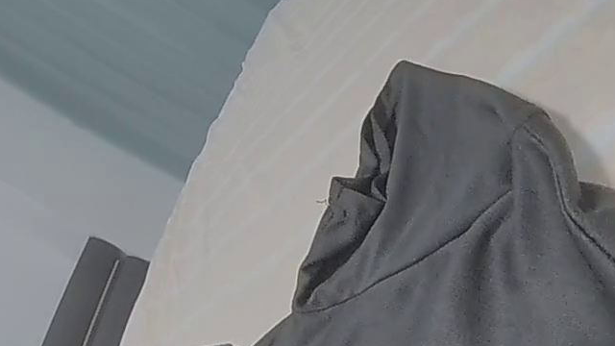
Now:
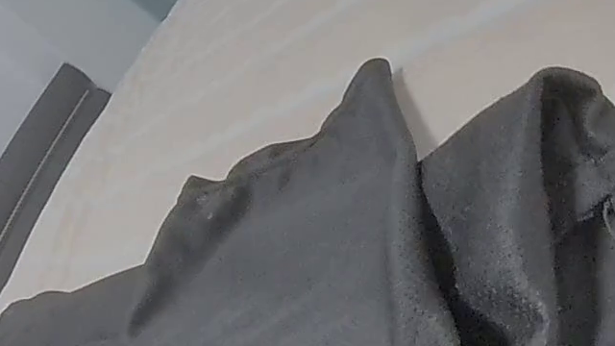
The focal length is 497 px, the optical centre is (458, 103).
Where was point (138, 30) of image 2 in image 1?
[161, 192]
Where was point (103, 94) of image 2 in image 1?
[136, 260]
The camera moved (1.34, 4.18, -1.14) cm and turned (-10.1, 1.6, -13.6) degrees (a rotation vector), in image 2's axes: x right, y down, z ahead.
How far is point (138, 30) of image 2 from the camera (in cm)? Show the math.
Same point in image 1: (161, 192)
Lens distortion: too large to triangulate
Depth: about 212.7 cm
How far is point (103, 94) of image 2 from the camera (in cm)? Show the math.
Same point in image 1: (136, 260)
Lens distortion: too large to triangulate
Depth: about 186.2 cm
